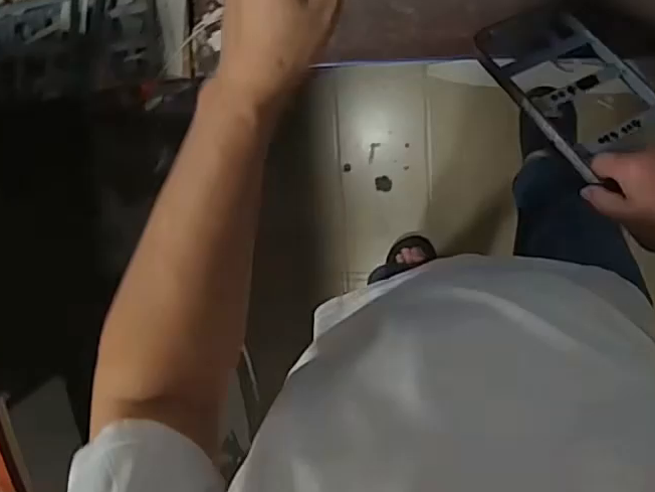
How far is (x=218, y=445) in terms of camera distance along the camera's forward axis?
1.198 ft

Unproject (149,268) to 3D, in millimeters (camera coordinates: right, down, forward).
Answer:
(-103, 13, 347)

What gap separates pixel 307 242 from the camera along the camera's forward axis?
1.467 m

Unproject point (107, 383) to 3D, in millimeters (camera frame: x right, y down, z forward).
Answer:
(-131, 80, 342)

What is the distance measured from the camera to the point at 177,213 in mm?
349

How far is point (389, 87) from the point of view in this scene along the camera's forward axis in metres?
1.349

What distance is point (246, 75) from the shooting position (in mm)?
339

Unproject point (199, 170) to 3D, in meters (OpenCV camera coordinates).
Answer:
(-0.075, -0.043, 0.351)

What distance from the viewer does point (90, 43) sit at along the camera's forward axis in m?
0.869

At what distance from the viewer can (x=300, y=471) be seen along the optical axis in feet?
0.841

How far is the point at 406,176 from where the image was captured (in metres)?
1.382

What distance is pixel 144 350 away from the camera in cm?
33.7
